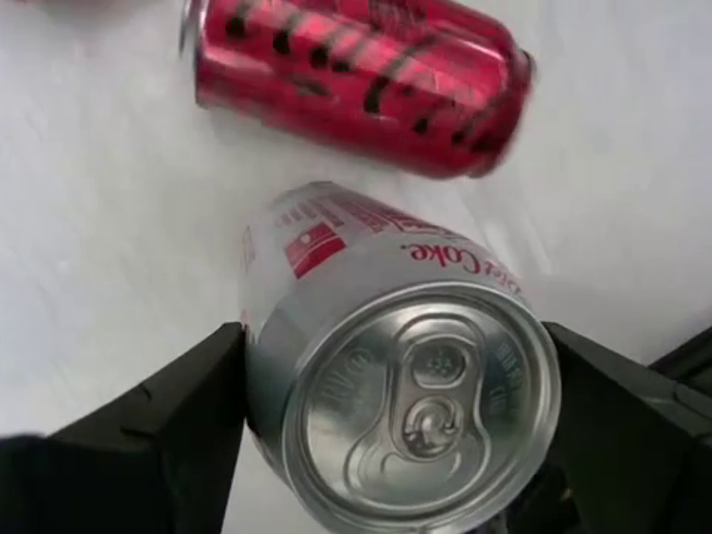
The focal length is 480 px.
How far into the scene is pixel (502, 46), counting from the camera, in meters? ~0.169 meters
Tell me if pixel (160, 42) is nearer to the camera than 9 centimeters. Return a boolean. False
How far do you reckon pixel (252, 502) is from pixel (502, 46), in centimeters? ~24.9 centimeters
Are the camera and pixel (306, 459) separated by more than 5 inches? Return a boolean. False
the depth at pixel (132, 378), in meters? ~0.234 meters
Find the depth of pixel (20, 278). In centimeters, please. ~21.4 centimeters
